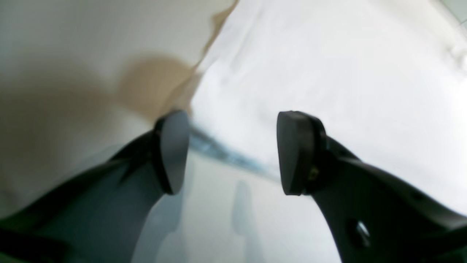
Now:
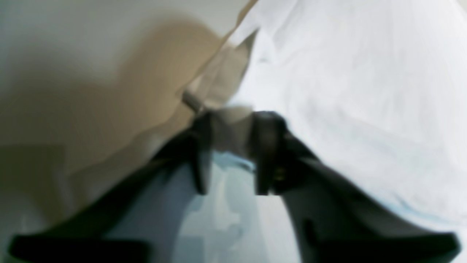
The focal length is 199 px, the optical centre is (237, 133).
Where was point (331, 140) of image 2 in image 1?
hidden
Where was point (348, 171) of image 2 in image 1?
hidden
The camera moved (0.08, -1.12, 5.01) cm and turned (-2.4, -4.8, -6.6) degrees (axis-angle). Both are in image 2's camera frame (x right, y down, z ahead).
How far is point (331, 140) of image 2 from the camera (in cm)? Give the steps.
Same point in image 1: hidden, so can't triangulate
Depth: about 16.6 cm
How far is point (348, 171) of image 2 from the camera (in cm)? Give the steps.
Same point in image 1: hidden, so can't triangulate
Depth: about 16.5 cm
